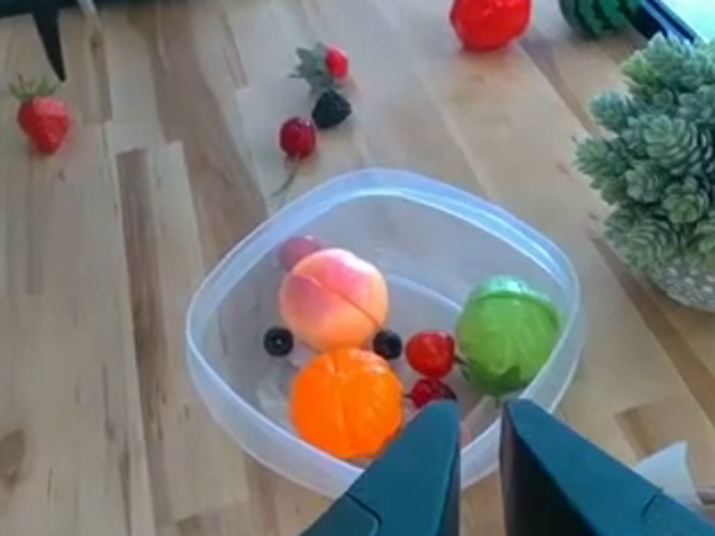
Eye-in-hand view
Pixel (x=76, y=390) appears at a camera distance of 41.0 cm.
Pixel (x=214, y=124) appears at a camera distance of 57.5 cm.
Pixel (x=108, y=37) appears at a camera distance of 67.4 cm.
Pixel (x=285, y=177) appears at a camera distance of 52.7 cm.
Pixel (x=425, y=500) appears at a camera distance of 7.2 cm.
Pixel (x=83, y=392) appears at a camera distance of 40.9 cm.
